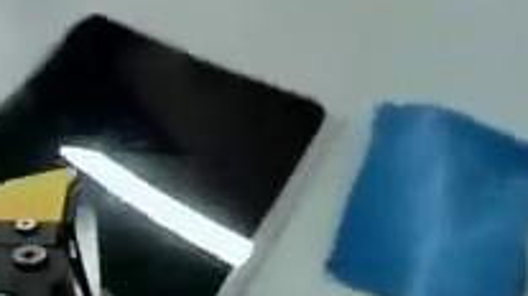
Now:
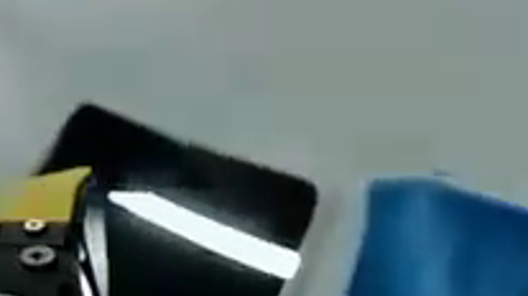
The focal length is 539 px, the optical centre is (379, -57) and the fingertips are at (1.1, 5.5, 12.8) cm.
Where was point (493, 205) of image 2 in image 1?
[497, 135]
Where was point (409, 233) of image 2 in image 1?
[411, 152]
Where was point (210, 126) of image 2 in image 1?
[221, 47]
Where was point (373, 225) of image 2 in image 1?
[376, 145]
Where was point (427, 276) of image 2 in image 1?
[425, 193]
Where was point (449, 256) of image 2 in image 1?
[449, 177]
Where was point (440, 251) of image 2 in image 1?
[440, 170]
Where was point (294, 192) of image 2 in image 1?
[300, 109]
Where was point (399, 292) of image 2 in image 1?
[395, 209]
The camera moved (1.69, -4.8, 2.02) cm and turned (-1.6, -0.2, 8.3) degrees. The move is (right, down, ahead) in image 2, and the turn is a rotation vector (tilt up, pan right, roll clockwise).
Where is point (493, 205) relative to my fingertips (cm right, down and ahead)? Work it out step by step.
Same point in image 1: (497, 135)
Lens distortion: too large to triangulate
Depth by eye: about 23.8 cm
Right of the camera: about 5.6 cm
Down from the camera: about 12.9 cm
From the fingertips = (right, down, depth) - fingertips = (5.6, 12.9, 23.8) - (1.1, 5.5, 12.8) = (4.5, 7.4, 11.0) cm
Would closing now pinch that exact spot? no
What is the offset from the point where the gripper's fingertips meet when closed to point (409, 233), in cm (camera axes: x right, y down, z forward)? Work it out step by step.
Same point in image 1: (411, 152)
Lens distortion: too large to triangulate
Depth by eye: about 23.7 cm
Right of the camera: about 1.4 cm
Down from the camera: about 14.2 cm
From the fingertips = (right, down, depth) - fingertips = (1.4, 14.2, 23.7) - (1.1, 5.5, 12.8) = (0.3, 8.7, 10.9) cm
Would closing now pinch that exact spot? no
